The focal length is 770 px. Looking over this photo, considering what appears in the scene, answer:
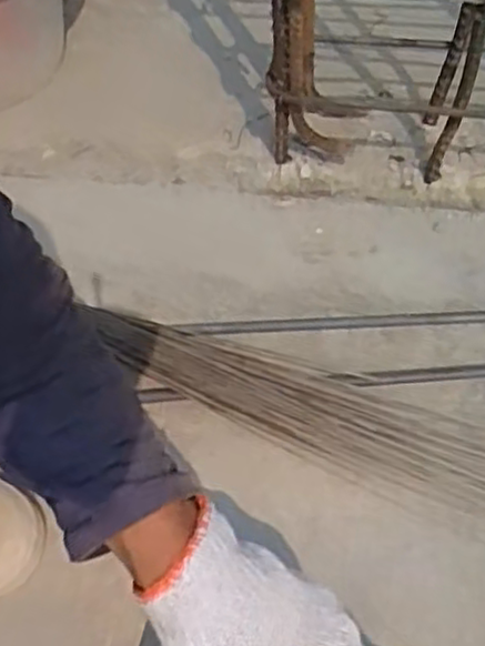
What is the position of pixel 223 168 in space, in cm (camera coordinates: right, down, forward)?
(-1.7, -14.2, 69.7)

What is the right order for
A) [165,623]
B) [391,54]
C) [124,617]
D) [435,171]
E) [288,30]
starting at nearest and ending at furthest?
[165,623]
[124,617]
[288,30]
[435,171]
[391,54]

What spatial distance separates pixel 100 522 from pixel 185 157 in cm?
42.6

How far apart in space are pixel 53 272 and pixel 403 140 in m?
0.424

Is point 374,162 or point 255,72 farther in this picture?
point 255,72

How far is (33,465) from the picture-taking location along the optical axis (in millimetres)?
351

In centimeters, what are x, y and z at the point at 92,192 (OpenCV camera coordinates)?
(-13.7, -12.0, 70.9)

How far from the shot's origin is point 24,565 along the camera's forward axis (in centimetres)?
49.3

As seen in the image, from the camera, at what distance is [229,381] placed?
542 mm

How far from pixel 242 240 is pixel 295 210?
0.057 meters

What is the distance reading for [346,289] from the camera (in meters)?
0.626

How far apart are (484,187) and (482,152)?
0.038m

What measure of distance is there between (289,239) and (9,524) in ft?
1.025

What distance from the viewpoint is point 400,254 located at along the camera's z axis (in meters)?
0.643

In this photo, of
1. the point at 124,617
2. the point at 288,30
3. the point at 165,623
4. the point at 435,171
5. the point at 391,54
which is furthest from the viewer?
the point at 391,54

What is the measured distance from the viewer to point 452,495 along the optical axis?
1.709 feet

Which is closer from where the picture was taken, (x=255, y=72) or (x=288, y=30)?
(x=288, y=30)

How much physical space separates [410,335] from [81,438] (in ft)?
1.056

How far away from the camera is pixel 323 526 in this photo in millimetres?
524

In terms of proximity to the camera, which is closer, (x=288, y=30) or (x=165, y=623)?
(x=165, y=623)

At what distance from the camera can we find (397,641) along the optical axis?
1.587ft

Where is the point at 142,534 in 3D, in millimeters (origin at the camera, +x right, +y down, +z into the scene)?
(-43, 91, 344)

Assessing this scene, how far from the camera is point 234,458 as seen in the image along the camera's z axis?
55.2 centimetres
